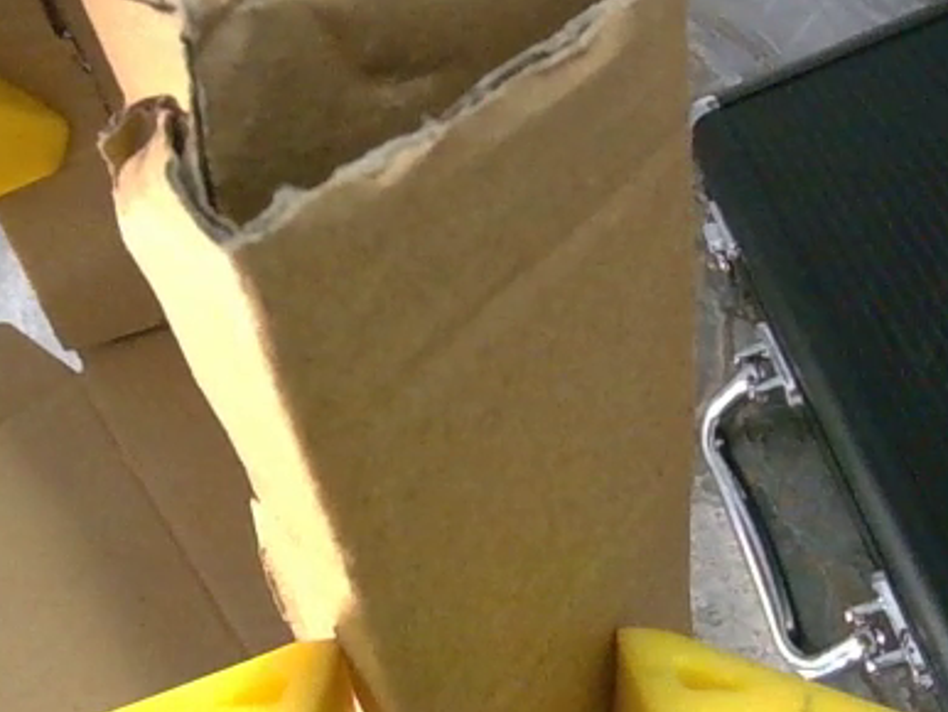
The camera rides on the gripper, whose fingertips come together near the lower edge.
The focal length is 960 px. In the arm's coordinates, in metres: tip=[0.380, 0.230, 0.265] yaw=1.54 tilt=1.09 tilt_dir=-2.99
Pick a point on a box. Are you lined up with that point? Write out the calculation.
Box: pixel (389, 104)
Spot straight below the gripper: (483, 683)
Offset right in the picture ≈ 0.011 m, ignoring height (the point only appears left of the landing spot because of the viewpoint)
Offset up in the picture ≈ 0.026 m
Picture right, in the arm's axes = (cos(yaw), sin(yaw)) = (cos(1.54), sin(1.54)) = (0.031, 1.000)
Picture up, in the arm's axes = (-sin(yaw), cos(yaw)) = (-1.000, 0.031)
Move = offset right × picture right + offset up × picture up = 0.011 × (0.031, 1.000) + 0.026 × (-1.000, 0.031) = (-0.026, 0.012) m
Goal = tip + move = (0.380, 0.230) + (-0.026, 0.012) = (0.354, 0.242) m
Distance to move = √((-0.026)² + 0.012²) = 0.029 m
Lined up (within 0.02 m)? 0.029 ≥ 0.02, so no
